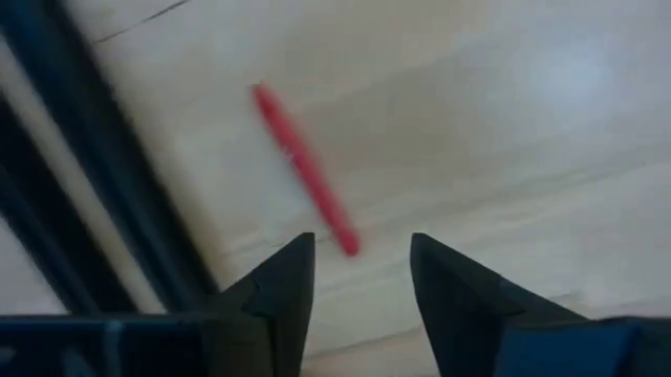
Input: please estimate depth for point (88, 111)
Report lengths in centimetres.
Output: The distance from the camera to point (88, 111) is 14.4 centimetres.
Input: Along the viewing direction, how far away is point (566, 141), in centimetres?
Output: The z-distance from the camera to point (566, 141) is 13.9 centimetres.
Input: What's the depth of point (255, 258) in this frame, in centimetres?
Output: Seen from the camera, point (255, 258) lies at a depth of 17.3 centimetres.
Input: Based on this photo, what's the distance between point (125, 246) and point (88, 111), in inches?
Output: Taking depth into account, point (125, 246) and point (88, 111) are 2.6 inches apart.
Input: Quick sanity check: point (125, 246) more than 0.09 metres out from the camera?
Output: yep
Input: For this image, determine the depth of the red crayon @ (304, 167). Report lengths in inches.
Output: The depth of the red crayon @ (304, 167) is 6.1 inches.
